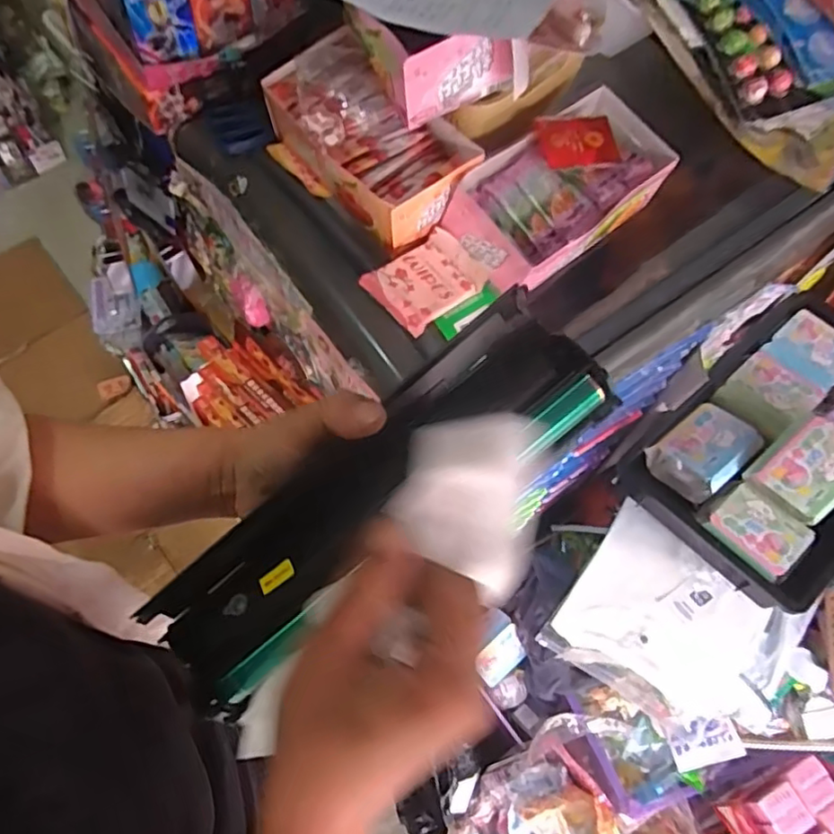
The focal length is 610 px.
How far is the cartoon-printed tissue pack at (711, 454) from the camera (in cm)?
88.7
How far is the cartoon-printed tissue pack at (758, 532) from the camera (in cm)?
82.1
